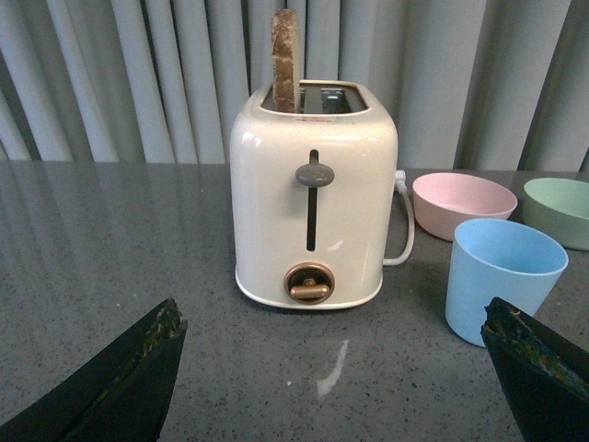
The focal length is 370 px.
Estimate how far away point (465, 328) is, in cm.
28.1
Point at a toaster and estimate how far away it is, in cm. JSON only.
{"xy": [314, 170], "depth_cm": 22.5}
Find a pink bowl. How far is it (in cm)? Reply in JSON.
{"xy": [448, 200], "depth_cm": 48.9}
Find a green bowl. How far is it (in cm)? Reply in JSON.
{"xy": [561, 215], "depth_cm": 39.3}
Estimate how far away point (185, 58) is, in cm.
54.3
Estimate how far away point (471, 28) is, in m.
0.502
